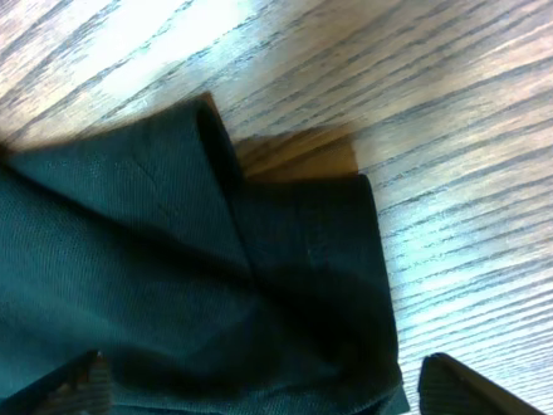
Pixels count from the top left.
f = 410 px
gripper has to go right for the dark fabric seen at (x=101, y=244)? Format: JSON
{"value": false}
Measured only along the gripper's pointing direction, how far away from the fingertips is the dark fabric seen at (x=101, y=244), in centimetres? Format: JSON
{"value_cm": 4.8}
